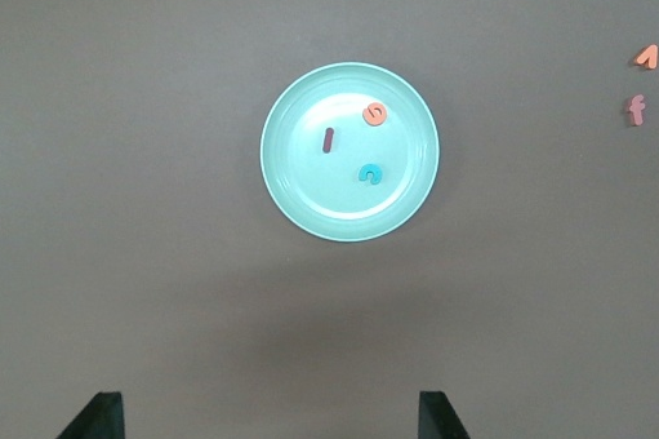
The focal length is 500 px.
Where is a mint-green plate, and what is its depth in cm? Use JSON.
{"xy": [347, 194], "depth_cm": 57.7}
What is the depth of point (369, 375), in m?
0.611
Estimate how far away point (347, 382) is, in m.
0.613
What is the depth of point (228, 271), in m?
0.598
